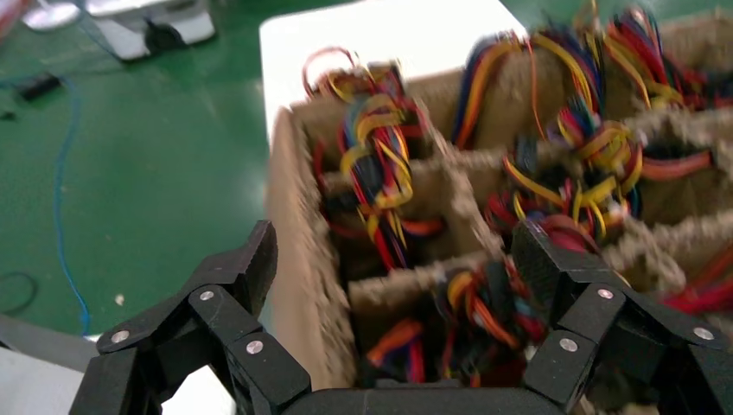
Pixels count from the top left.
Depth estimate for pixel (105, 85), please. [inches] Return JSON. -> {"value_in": 70.3}
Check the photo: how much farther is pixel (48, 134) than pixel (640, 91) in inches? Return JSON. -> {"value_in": 51.2}
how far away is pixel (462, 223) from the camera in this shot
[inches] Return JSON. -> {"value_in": 10.2}
